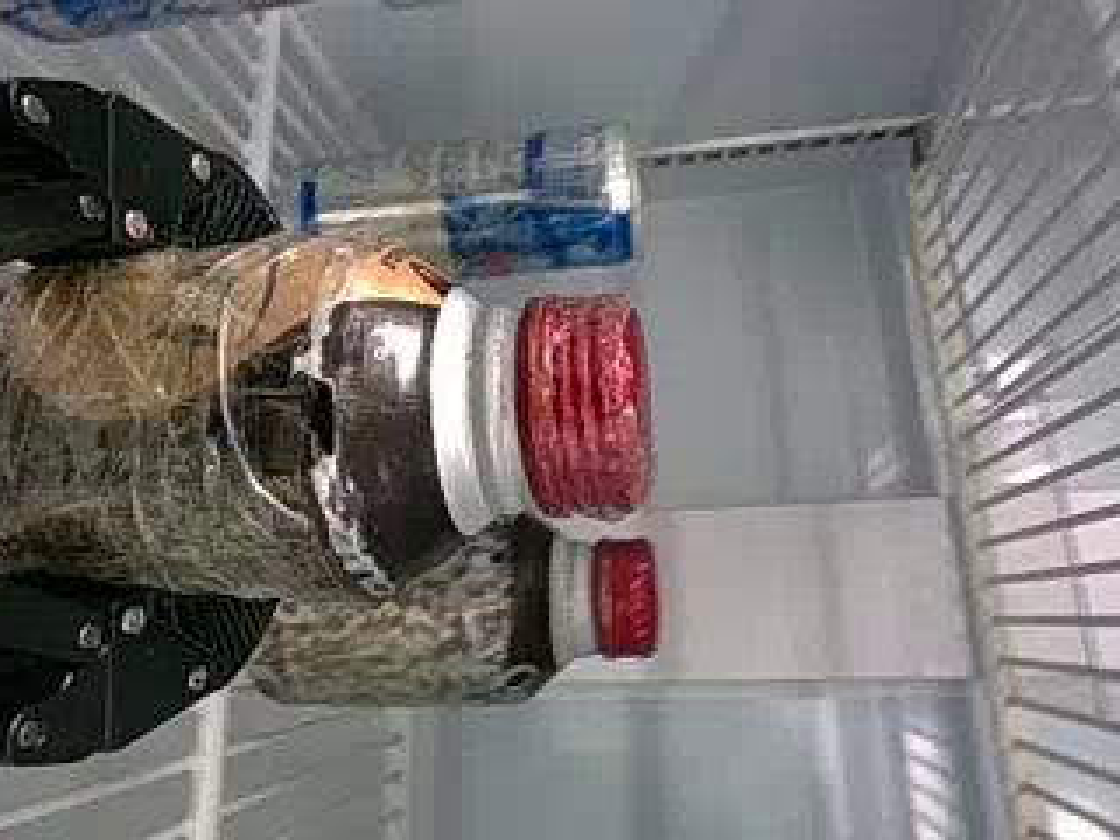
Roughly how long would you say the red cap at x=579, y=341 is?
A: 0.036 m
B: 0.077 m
A

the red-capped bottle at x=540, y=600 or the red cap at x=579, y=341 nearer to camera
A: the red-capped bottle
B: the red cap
B

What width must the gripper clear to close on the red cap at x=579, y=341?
0.020 m

